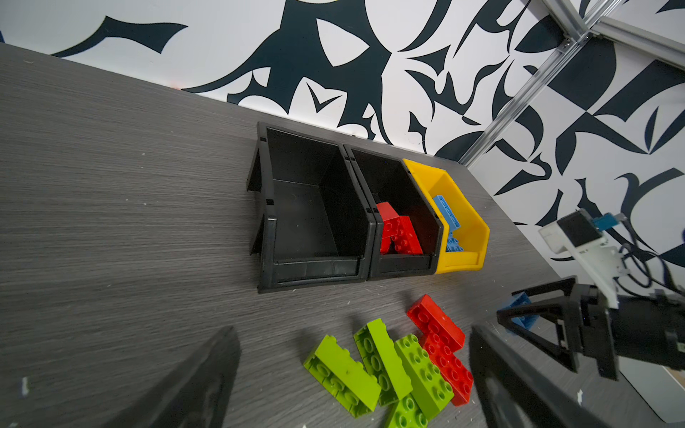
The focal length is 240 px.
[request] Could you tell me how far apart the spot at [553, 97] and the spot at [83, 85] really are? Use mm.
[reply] 1029 mm or so.
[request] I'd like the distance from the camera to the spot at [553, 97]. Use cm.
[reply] That's 70.0 cm.
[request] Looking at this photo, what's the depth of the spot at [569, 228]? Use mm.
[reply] About 264 mm from the camera.
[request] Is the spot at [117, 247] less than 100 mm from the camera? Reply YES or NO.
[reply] NO
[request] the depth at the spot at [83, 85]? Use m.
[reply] Somewhere near 0.313 m.
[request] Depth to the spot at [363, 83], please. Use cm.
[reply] The camera is 54.8 cm from the spot at [363, 83].
